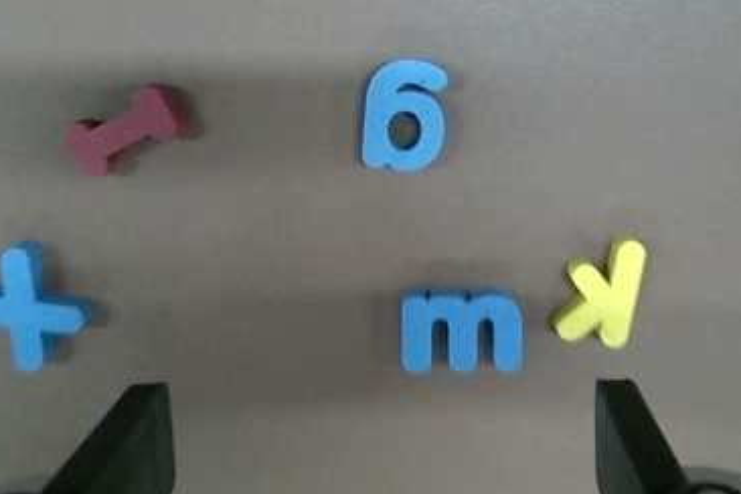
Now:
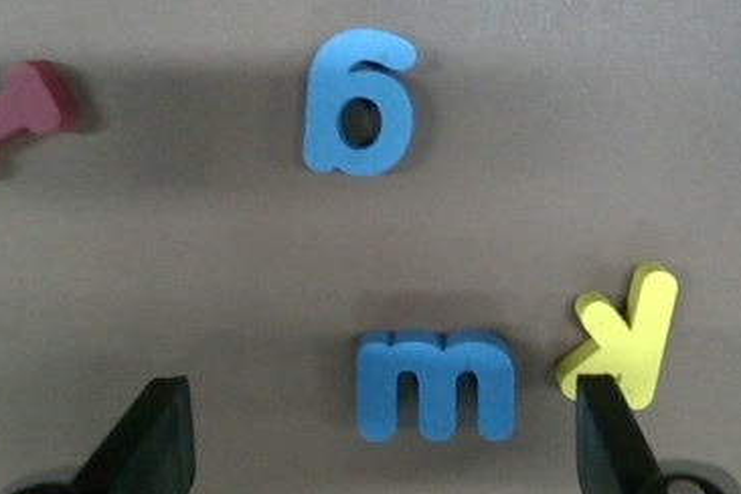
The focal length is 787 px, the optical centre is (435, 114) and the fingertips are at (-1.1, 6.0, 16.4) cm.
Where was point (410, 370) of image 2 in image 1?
[442, 318]
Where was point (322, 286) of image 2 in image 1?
[375, 255]
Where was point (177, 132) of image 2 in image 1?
[263, 138]
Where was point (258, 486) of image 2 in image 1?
[324, 409]
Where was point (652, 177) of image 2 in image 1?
[626, 170]
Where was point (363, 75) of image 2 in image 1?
[407, 95]
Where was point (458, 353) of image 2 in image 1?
[479, 305]
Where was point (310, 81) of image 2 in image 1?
[367, 100]
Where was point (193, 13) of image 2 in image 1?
[275, 47]
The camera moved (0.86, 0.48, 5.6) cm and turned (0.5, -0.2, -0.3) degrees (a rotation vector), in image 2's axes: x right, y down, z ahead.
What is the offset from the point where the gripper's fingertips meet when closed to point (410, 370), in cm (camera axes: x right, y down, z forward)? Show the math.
Same point in image 1: (442, 318)
Lens distortion: small
With the camera's turn undone = (442, 318) rotated by (-0.5, 0.2, 0.3) degrees = (444, 325)
Shift in y = 325 - 370 = -45 px
Pixels from centre = 325 - 114 = 211 px
Depth = (focal length · move down - pixels from centre · move ahead) / shift = (787 · 0.48 - 211 · 5.6) / (-45) = (377.76 - 1181.6) / (-45) = -803.84 / (-45) = 17.9 cm
Right of the camera = (x - centre x) · depth / focal length = (410 - 435) · 17.9 / 787 = -0.6 cm
Down from the camera = (y - centre y) · depth / focal length = (370 - 114) · 17.9 / 787 = 5.8 cm
From the fingertips = (right, down, depth) - fingertips = (-0.6, 5.8, 17.9) - (-1.1, 6.0, 16.4) = (0.5, -0.2, 1.5) cm
Between the fingers? maybe
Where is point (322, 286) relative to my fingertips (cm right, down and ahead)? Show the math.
Same point in image 1: (375, 255)
Lens distortion: small
With the camera's turn undone = (375, 255) rotated by (-0.5, 0.2, 0.3) degrees = (377, 262)
Shift in x = 377 - 322 = 55 px
Pixels from centre = 377 - 435 = -58 px
Depth = (focal length · move right - pixels from centre · move ahead) / shift = (787 · 0.86 - (-58) · 5.6) / 55 = (676.82 - (-324.8)) / 55 = 1001.62 / 55 = 18.2 cm
Right of the camera = (x - centre x) · depth / focal length = (322 - 435) · 18.2 / 787 = -2.6 cm
Down from the camera = (y - centre y) · depth / focal length = (286 - 114) · 18.2 / 787 = 4.0 cm
From the fingertips = (right, down, depth) - fingertips = (-2.6, 4.0, 18.2) - (-1.1, 6.0, 16.4) = (-1.5, -2.0, 1.8) cm
Between the fingers? no
